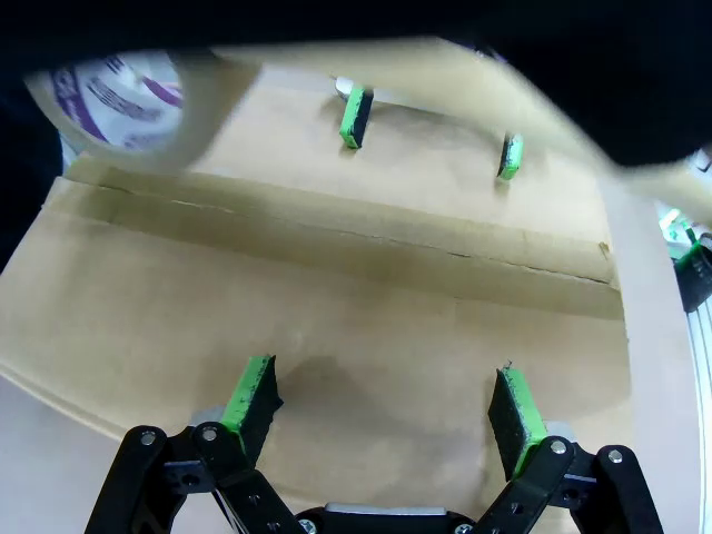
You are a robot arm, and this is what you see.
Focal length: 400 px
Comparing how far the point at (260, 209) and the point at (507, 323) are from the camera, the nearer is the point at (507, 323).
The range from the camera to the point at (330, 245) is 19.0 cm.
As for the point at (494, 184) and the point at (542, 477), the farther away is the point at (494, 184).
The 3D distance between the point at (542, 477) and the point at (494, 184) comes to 17.1 cm.
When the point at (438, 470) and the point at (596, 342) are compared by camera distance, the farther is the point at (596, 342).
